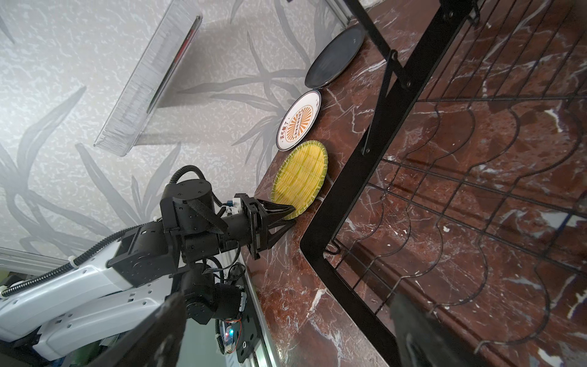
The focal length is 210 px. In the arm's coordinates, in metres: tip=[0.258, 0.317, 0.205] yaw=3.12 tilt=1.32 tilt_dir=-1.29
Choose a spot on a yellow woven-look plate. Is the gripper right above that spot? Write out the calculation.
Yellow woven-look plate: pixel (298, 181)
Where the gripper would land: (448, 342)
Offset right in the image: about -0.169 m
Offset up in the image: about 0.290 m
Image right, in the arm's axes = (cos(yaw), sin(yaw)) = (cos(3.12), sin(3.12)) = (-1.000, 0.022)
Image up, in the arm's axes = (-sin(yaw), cos(yaw)) = (-0.022, -1.000)
Move = offset right * image right + offset up * image up = -0.169 * (-1.000, 0.022) + 0.290 * (-0.022, -1.000) = (0.163, -0.294) m
Goal = tip + move = (0.258, 0.317) + (0.163, -0.294) = (0.421, 0.023) m
Distance to move = sqrt(0.163^2 + (-0.294)^2) = 0.336 m
Lined up (within 0.02 m)? 0.336 >= 0.02, so no
